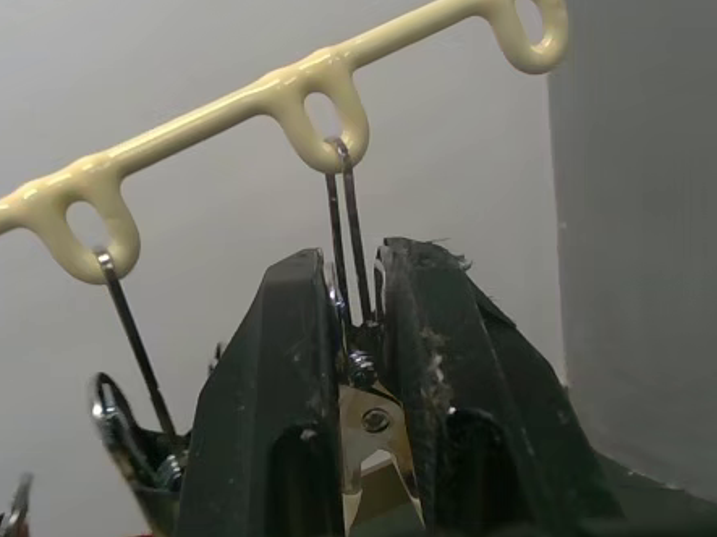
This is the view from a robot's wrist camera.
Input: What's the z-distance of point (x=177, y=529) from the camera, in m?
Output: 0.061
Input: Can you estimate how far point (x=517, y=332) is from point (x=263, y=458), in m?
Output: 0.034
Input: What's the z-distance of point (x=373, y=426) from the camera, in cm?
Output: 10.1
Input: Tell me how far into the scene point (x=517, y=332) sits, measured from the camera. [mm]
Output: 80
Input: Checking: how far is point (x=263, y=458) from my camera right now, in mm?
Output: 64
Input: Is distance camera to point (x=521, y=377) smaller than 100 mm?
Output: Yep.
